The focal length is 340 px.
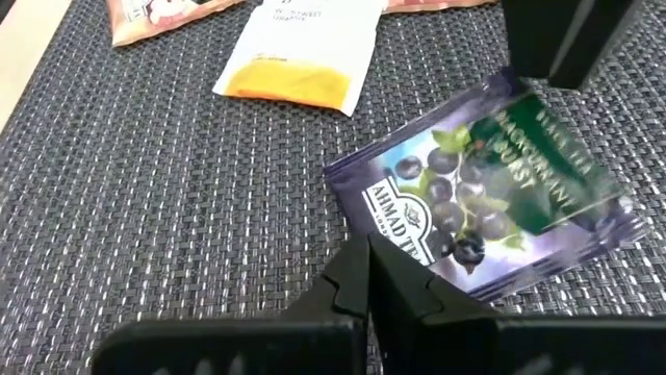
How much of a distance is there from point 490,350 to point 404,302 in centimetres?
2.9

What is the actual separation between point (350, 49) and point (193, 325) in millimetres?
253

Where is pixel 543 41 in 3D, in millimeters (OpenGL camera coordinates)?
(71, 51, -116)

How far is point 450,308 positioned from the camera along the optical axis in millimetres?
60

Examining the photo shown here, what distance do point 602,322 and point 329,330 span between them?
0.094ft

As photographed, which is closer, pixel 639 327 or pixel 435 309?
pixel 639 327

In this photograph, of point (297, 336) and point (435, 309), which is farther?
point (435, 309)

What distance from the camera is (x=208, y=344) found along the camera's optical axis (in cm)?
3.5

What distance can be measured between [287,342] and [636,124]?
26.7 cm

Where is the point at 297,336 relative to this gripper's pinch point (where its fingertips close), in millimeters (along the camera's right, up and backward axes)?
(-15, 3, 75)

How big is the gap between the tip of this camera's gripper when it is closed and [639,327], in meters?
0.08

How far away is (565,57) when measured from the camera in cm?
12.1

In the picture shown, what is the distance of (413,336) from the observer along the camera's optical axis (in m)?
0.06

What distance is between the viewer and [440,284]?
68mm

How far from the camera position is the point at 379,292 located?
8.6cm

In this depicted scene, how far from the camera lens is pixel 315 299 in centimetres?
6.4

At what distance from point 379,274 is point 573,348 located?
0.170 feet

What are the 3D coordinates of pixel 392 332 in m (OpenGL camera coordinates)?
(0.012, -0.032, -0.075)

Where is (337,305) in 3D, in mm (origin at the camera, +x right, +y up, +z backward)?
(0, -21, -61)

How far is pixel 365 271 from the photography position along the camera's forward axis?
78mm

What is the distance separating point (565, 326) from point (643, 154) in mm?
233

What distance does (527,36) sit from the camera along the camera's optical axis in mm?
117
